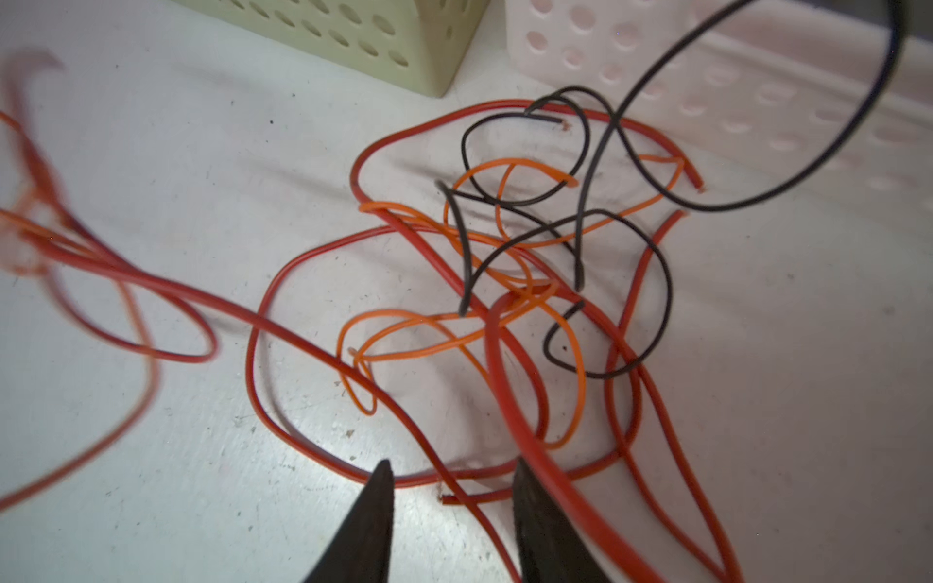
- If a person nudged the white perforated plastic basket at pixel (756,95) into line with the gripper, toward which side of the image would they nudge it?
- left
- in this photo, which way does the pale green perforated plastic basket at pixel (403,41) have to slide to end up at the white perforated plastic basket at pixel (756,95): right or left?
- right
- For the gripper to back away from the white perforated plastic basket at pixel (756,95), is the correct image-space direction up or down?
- down
